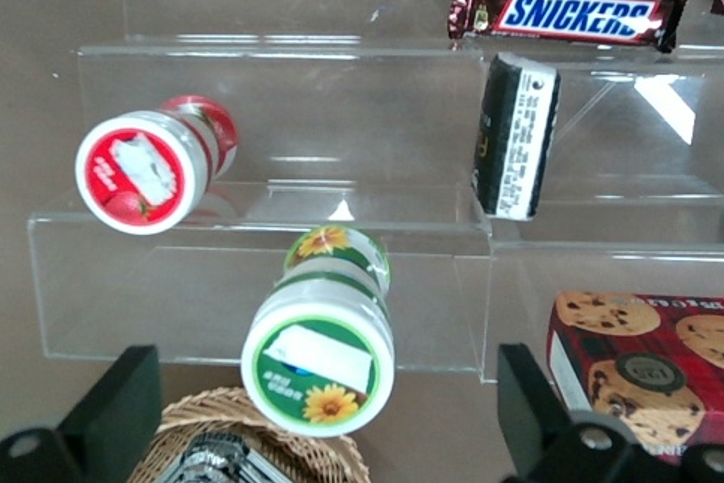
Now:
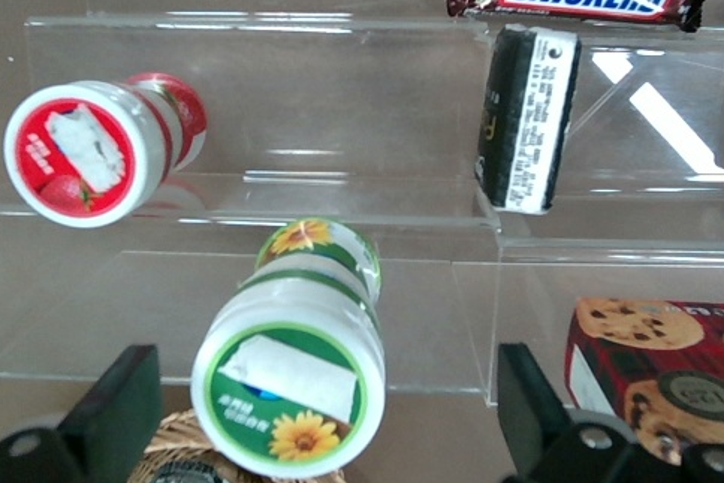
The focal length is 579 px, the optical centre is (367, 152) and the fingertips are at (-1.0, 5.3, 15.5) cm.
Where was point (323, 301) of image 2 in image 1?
[344, 297]
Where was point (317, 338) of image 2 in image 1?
[340, 327]
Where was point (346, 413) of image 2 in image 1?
[363, 386]
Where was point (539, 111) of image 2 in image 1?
[524, 134]
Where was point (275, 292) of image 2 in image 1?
[305, 290]
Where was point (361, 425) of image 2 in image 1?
[375, 395]
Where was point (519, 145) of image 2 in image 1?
[508, 162]
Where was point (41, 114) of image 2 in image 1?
[106, 141]
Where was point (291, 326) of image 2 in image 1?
[320, 318]
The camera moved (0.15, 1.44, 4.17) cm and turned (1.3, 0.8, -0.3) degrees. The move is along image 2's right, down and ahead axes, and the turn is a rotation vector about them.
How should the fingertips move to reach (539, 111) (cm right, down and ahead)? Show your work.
Same point in image 1: (524, 134)
Lens distortion: small
Corrected for the turn = (524, 134) rotated by (-1.3, -0.8, 0.3) degrees = (515, 148)
Shift in y = 148 − 111 = 37 px
Pixels from centre = 148 − 152 = -4 px
Depth = (focal length × move down − pixels from centre × move ahead) ÷ shift = (579 × 1.44 − (-4) × 4.17) ÷ 37 = (833.76 − (-16.68)) ÷ 37 = 850.44 ÷ 37 = 23.0 cm
Right of the camera = (x − centre x) × depth ÷ focal length = (539 − 367) × 23.0 ÷ 579 = 6.8 cm
Down from the camera = (y − centre y) × depth ÷ focal length = (111 − 152) × 23.0 ÷ 579 = -1.6 cm
From the fingertips = (right, down, depth) − fingertips = (6.8, -1.6, 23.0) − (-1.0, 5.3, 15.5) = (7.8, -6.9, 7.5) cm
Would the fingertips close on that exact spot? no
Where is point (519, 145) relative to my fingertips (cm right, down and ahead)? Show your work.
Same point in image 1: (508, 162)
Lens distortion: small
Corrected for the turn = (508, 162) rotated by (-1.3, -0.8, 0.3) degrees = (499, 176)
Shift in y = 176 − 145 = 31 px
Pixels from centre = 176 − 152 = 24 px
Depth = (focal length × move down − pixels from centre × move ahead) ÷ shift = (579 × 1.44 − 24 × 4.17) ÷ 31 = (833.76 − 100.08) ÷ 31 = 733.68 ÷ 31 = 23.7 cm
Right of the camera = (x − centre x) × depth ÷ focal length = (519 − 367) × 23.7 ÷ 579 = 6.2 cm
Down from the camera = (y − centre y) × depth ÷ focal length = (145 − 152) × 23.7 ÷ 579 = -0.3 cm
From the fingertips = (right, down, depth) − fingertips = (6.2, -0.3, 23.7) − (-1.0, 5.3, 15.5) = (7.2, -5.6, 8.2) cm
Would the fingertips close on that exact spot? no
